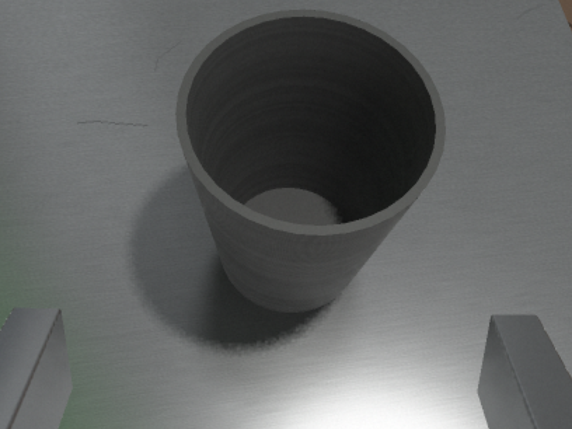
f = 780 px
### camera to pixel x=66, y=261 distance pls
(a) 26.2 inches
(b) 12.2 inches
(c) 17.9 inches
(b)

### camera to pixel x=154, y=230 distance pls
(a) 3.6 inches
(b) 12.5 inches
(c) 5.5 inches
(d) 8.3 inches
(b)

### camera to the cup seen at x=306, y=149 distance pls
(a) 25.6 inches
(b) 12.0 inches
(b)

